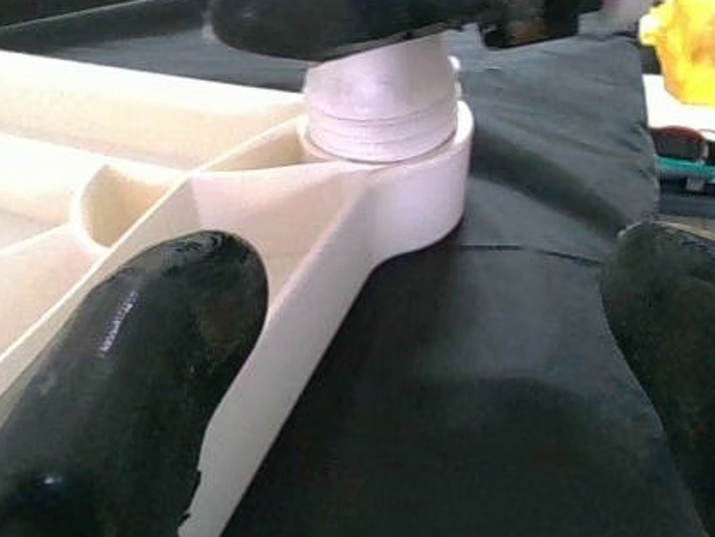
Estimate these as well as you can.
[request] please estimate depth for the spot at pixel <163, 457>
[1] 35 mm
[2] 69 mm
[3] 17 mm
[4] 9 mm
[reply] [2]
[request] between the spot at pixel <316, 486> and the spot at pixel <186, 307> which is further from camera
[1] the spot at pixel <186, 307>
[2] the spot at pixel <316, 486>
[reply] [2]
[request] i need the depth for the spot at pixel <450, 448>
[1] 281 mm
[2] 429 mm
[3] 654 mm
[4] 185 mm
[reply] [4]
